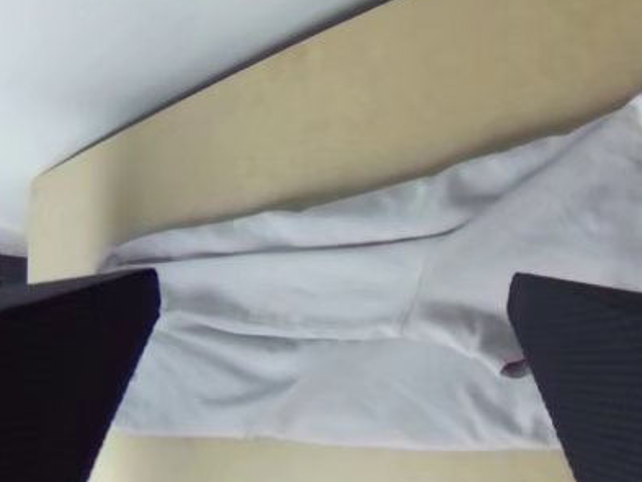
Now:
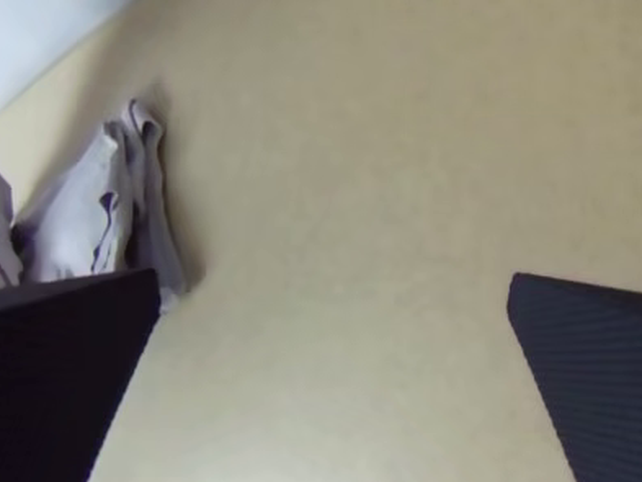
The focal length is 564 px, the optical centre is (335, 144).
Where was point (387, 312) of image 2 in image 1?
[521, 439]
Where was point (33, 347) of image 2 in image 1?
on the gripper
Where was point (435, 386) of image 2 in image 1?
out of view
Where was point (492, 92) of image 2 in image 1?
out of view
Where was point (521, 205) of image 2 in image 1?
out of view
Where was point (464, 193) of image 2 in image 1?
hidden
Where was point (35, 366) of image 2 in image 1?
on the gripper
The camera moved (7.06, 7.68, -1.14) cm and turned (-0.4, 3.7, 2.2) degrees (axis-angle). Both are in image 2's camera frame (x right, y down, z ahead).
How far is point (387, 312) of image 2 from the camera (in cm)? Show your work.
Match in image 1: (521, 439)
Lens distortion: too large to triangulate
Estimated depth ≈ 31.6 cm
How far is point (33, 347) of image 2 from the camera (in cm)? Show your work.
Match in image 1: it moves with the camera, so can't triangulate
Estimated depth ≈ 6.4 cm
